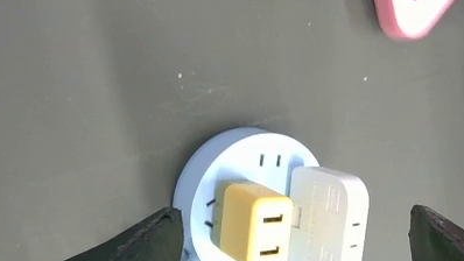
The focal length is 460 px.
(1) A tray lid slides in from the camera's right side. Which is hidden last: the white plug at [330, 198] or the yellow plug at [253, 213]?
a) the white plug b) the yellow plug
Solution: b
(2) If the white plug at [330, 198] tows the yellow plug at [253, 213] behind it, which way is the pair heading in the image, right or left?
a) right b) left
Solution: a
